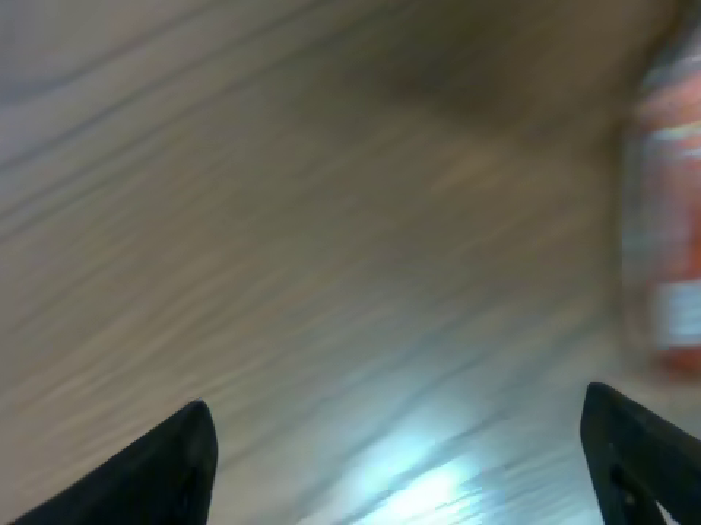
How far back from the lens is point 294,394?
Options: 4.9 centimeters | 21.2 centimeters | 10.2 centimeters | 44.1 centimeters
21.2 centimeters
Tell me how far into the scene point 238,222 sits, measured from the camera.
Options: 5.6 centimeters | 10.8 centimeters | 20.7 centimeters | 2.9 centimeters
20.7 centimeters
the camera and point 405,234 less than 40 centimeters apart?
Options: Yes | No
Yes
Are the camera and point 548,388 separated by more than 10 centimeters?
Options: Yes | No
Yes
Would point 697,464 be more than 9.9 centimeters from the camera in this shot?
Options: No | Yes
No
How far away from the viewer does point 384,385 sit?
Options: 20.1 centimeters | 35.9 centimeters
20.1 centimeters
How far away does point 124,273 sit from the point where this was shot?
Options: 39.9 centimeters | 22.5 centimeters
22.5 centimeters
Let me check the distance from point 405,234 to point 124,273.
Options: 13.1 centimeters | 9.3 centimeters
13.1 centimeters
